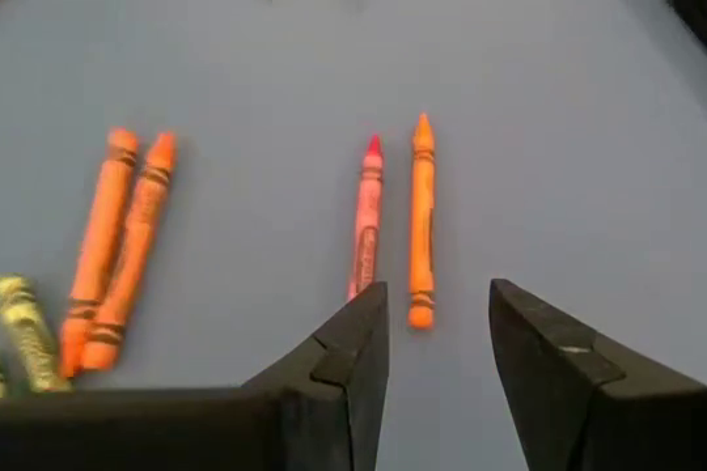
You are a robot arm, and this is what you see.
Is the gripper on the left-hand side of the red crayon located at (367, 224)?
=> no
If the gripper travels 20mm the way it's pointing, do its fingertips stop short of the point level with the red crayon located at (367, 224)?
=> yes
With a reach of 80mm from the fingertips, would the gripper be unable to touch the orange crayon located at (422, 215) without moving the arm?
=> no
